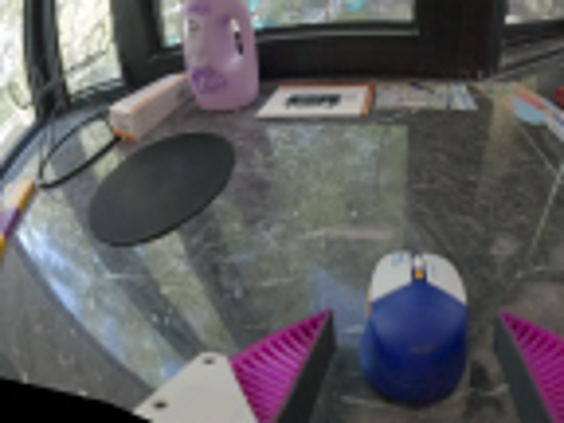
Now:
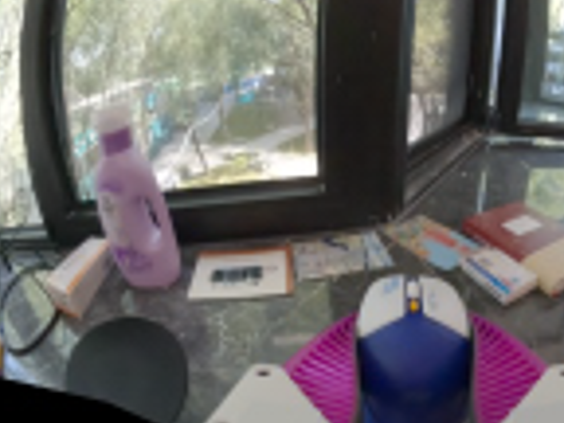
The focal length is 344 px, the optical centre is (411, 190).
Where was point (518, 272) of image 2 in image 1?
out of view
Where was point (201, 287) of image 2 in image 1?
[273, 108]
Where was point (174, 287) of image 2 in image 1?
[245, 110]
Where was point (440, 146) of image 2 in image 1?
[543, 36]
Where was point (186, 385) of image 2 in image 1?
[224, 182]
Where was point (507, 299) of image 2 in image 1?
out of view
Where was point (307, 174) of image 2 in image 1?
[402, 19]
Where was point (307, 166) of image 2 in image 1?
[403, 14]
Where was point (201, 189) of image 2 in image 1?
[293, 28]
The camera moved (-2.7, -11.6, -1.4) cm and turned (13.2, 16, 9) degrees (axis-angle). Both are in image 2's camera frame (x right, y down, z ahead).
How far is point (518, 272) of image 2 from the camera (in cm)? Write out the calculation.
In image 1: out of view, so can't triangulate
Depth by eye: about 47.1 cm
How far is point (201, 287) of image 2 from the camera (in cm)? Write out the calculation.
In image 1: (273, 108)
Lens distortion: too large to triangulate
Depth by eye: about 41.2 cm
